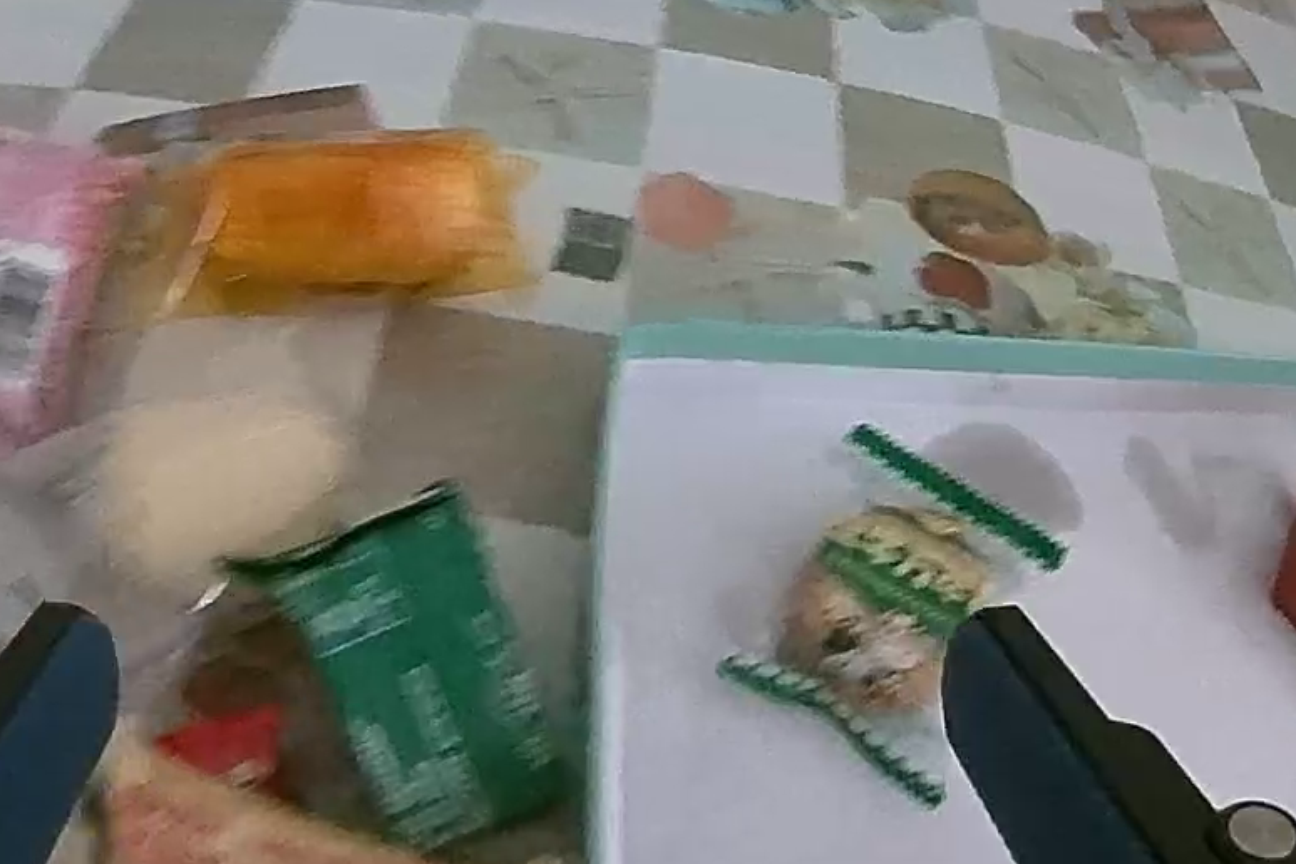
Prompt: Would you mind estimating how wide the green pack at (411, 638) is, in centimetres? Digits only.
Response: 3.9

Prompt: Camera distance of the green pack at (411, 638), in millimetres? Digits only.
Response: 199

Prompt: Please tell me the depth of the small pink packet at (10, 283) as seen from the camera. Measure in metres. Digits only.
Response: 0.246

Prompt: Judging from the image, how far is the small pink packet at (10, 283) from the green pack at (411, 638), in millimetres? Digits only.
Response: 142

